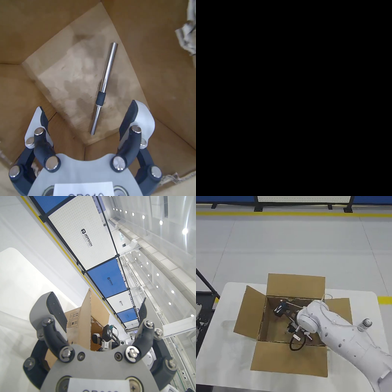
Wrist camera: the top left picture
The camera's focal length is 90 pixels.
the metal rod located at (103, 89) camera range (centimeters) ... 21.5
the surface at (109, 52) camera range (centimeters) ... 19.4
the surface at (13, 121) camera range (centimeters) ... 12.3
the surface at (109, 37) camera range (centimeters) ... 19.0
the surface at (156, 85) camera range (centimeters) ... 16.4
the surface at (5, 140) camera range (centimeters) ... 10.1
